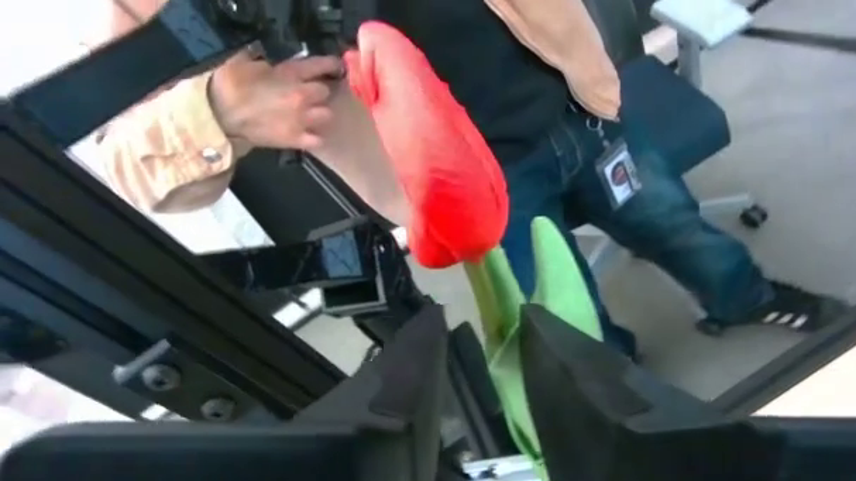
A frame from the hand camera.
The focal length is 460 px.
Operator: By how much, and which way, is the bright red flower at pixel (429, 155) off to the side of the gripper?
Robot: 14 millimeters left
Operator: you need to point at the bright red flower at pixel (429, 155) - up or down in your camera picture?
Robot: up
